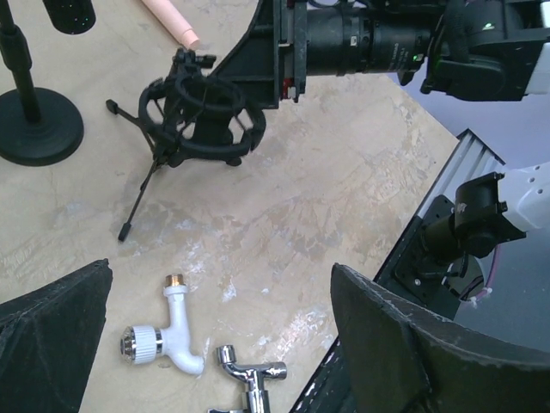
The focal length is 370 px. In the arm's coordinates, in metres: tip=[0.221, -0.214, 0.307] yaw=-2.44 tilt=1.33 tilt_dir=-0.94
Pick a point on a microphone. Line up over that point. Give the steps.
Microphone: at (70, 25)
Spot straight below the gripper: (158, 349)
Offset right in the image ≈ -0.117 m
Offset up in the image ≈ 0.244 m
Image right, in the arm's axes = (cos(yaw), sin(yaw)) = (cos(-2.44), sin(-2.44)) = (-0.764, -0.645)
Image up, in the arm's axes = (-sin(yaw), cos(yaw)) = (0.645, -0.764)
Move = offset right × image right + offset up × image up = -0.117 × (-0.764, -0.645) + 0.244 × (0.645, -0.764) = (0.247, -0.111) m
Target = tip + move = (0.221, -0.214) + (0.247, -0.111) = (0.468, -0.325) m
Length of the move = √(0.247² + (-0.111)²) = 0.271 m
Lined up already (within 0.02 m)? 0.271 ≥ 0.02, so no
